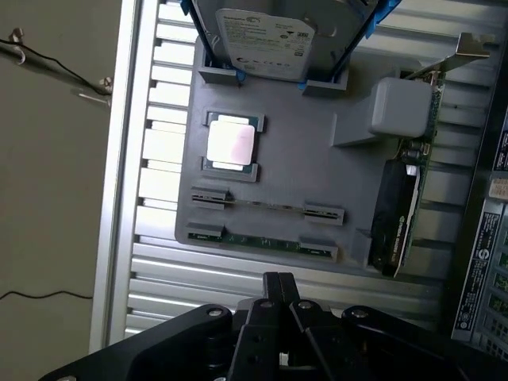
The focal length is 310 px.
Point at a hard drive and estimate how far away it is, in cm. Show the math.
Pixel: (295, 40)
Opposite edges: (203, 40), (358, 40)
Size in pixels = 358 - 203 = 155 px
True size ≈ 11.1 cm
Depth = focal length * true size / size in pixels = 310 * 11.1 / 155 = 22.2 cm
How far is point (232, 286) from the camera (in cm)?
33.1
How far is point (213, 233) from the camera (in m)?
0.292
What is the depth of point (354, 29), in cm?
18.3
